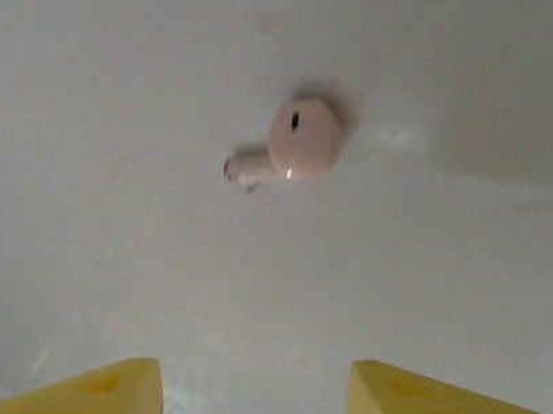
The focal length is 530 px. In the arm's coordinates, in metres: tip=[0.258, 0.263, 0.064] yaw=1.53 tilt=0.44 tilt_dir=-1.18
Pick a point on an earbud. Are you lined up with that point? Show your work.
Earbud: at (302, 136)
Where the gripper would land: (336, 220)
Gap right in the picture ~ -0.008 m
Gap up in the picture ~ 0.025 m
Picture right, in the arm's axes = (cos(yaw), sin(yaw)) = (cos(1.53), sin(1.53)) = (0.041, 0.999)
Picture up, in the arm's axes = (-sin(yaw), cos(yaw)) = (-0.999, 0.041)
Move = gap right * picture right + gap up * picture up = -0.008 * (0.041, 0.999) + 0.025 * (-0.999, 0.041) = (-0.025, -0.007) m
Goal = tip + move = (0.258, 0.263) + (-0.025, -0.007) = (0.233, 0.256) m
Distance to move = sqrt((-0.025)**2 + (-0.007)**2) = 0.026 m
Lined up (within 0.02 m)? 0.026 >= 0.02, so no
